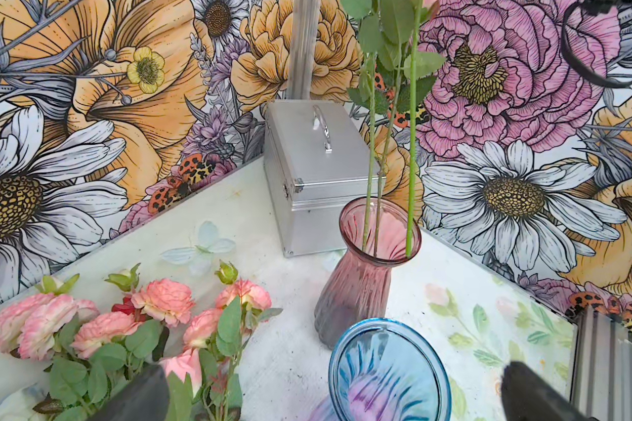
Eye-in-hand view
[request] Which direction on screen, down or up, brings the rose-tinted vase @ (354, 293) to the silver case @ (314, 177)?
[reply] up
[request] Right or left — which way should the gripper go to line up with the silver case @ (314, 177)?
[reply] left
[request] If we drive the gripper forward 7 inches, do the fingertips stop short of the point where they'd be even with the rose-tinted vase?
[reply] yes
